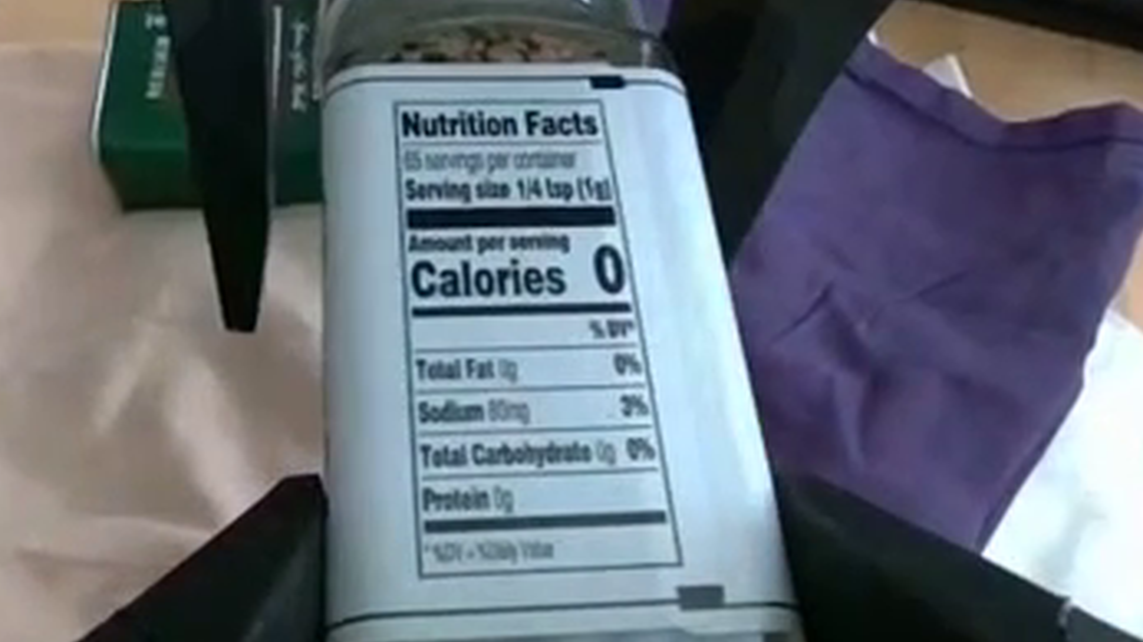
The white-lidded jar @ column 561, row 637 is how far from the camera?
=> approx. 8.7cm
What's the depth to the white nutrition label @ column 538, row 449?
=> approx. 9.3cm
Determine whether the white nutrition label @ column 538, row 449 is narrower than 4cm. Yes or no?
=> yes
What's the camera depth reading for the green packet @ column 136, row 126?
=> approx. 28.4cm
